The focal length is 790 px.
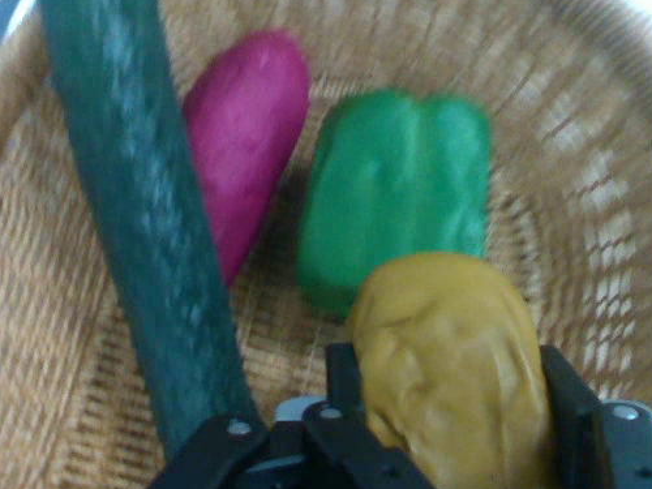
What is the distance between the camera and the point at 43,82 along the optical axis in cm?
29.6

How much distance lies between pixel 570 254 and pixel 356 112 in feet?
0.334

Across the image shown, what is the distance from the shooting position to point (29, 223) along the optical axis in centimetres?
31.1

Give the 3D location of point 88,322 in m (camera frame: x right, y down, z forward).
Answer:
(-0.097, 0.032, 0.322)

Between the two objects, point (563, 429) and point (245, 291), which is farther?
point (245, 291)

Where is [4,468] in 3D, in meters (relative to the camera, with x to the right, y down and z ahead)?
(-0.123, 0.086, 0.303)

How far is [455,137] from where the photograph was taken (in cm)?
27.0

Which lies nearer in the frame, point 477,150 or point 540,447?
point 540,447

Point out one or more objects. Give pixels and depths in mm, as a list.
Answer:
- magenta sweet potato (245,141): 293 mm
- green bell pepper (397,192): 263 mm
- long dark green cucumber (136,205): 248 mm
- lumpy yellow-brown potato (459,373): 157 mm

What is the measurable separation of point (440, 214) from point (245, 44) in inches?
4.33

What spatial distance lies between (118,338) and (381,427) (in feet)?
0.628

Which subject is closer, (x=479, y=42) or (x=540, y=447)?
(x=540, y=447)

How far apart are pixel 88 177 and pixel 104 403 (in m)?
0.104

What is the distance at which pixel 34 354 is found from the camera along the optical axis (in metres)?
0.313

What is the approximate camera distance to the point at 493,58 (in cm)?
31.2

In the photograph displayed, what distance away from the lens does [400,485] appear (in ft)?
0.348

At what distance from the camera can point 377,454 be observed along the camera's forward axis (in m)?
0.115

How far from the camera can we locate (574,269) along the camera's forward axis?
30.4 cm
